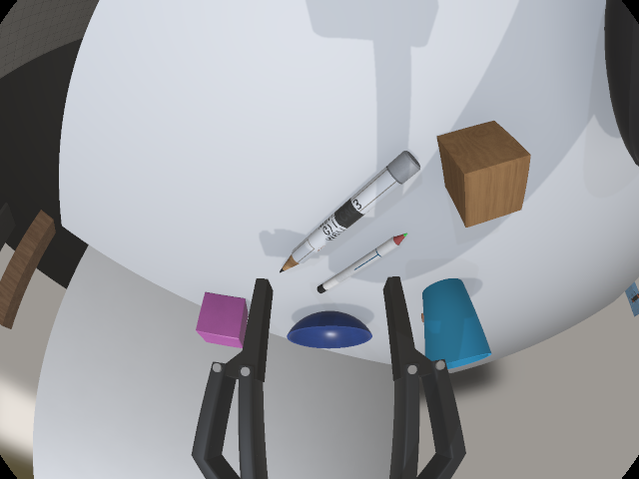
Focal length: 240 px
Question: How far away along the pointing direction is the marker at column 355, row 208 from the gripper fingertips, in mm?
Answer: around 29 millimetres

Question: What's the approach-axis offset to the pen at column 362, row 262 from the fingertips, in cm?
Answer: around 3.3 centimetres

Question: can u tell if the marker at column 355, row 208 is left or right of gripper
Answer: right

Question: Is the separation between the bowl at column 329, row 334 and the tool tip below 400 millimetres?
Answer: yes

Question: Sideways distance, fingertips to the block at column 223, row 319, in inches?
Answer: left 4.2 inches

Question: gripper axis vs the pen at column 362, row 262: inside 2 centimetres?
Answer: no

